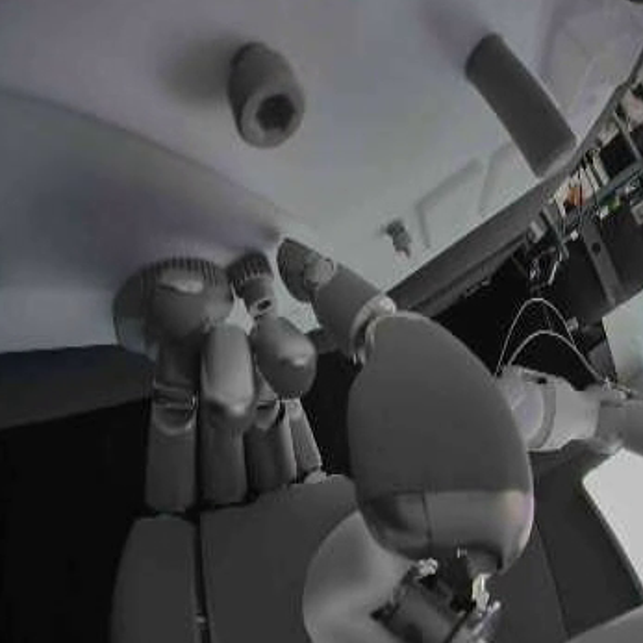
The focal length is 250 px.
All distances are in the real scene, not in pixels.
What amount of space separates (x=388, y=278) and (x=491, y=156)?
167 mm

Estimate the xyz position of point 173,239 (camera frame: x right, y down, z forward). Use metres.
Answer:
(-0.057, -0.026, 0.085)

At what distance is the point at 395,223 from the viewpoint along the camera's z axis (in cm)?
16.6

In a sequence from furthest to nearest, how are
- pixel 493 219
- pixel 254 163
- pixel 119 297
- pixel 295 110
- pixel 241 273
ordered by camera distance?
1. pixel 493 219
2. pixel 241 273
3. pixel 119 297
4. pixel 254 163
5. pixel 295 110

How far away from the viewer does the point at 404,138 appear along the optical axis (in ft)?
0.28

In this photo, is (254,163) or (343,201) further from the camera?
(343,201)

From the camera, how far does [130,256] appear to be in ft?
0.25

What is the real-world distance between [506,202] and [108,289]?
36.7 cm

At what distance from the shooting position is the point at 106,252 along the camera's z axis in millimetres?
69

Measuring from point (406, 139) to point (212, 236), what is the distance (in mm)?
85

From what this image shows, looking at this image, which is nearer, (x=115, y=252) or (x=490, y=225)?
(x=115, y=252)

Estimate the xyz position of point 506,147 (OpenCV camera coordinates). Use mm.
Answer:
(126, -97, 128)

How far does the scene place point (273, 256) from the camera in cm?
13.3

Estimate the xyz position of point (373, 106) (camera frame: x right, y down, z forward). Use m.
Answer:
(0.016, -0.054, 0.067)

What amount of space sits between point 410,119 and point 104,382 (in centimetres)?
23.7

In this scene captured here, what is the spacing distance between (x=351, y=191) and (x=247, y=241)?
5.1 centimetres

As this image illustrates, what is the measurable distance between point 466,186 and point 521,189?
157 mm

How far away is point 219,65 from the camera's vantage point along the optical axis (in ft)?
0.13

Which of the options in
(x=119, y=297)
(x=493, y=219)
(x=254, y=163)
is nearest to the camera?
(x=254, y=163)

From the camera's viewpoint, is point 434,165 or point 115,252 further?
point 434,165

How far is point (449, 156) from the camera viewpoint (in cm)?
11.8

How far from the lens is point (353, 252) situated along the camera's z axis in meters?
0.18

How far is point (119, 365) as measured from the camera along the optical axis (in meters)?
0.15
